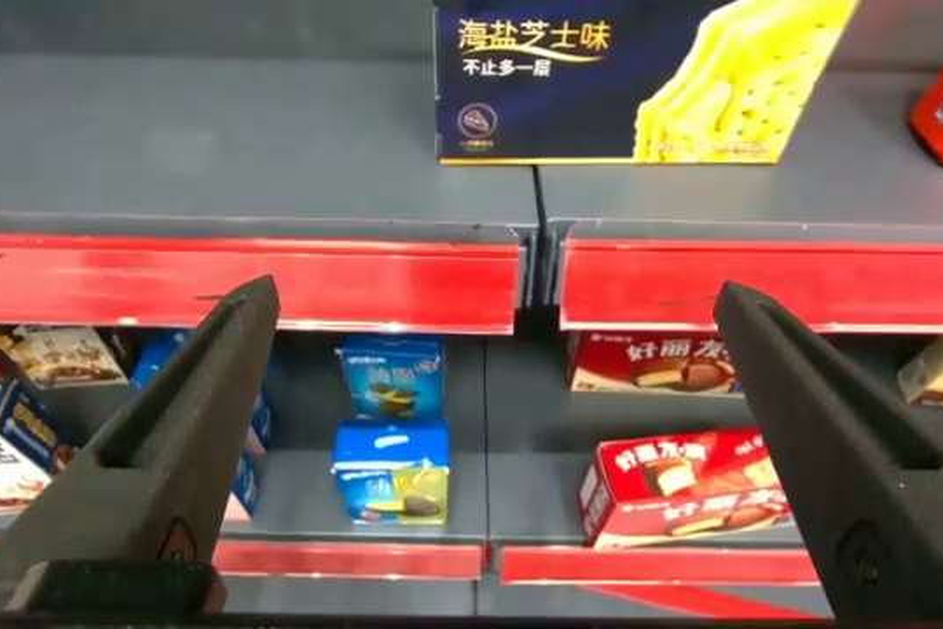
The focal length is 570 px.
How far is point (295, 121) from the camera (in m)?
0.297
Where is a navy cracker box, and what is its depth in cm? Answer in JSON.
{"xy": [599, 81], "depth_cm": 23.9}
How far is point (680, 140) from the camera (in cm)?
25.9
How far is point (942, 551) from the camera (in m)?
0.066
